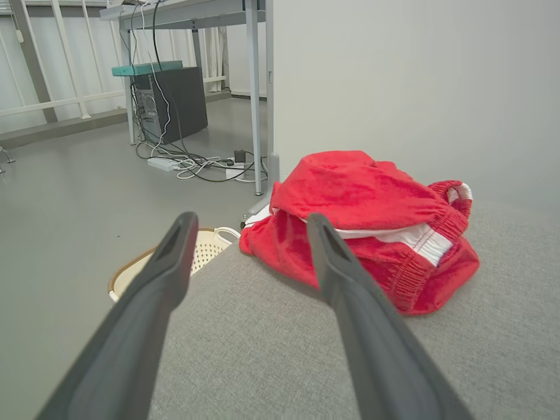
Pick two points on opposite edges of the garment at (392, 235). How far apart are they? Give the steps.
Real size ≈ 19.8 cm
Endpoints: (271, 198), (479, 262)
Size in pixels = √((479 - 271)² + (262 - 198)²) = 218 px
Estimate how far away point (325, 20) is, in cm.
73.7
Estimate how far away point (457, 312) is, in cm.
24.2
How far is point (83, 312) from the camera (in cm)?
78.9
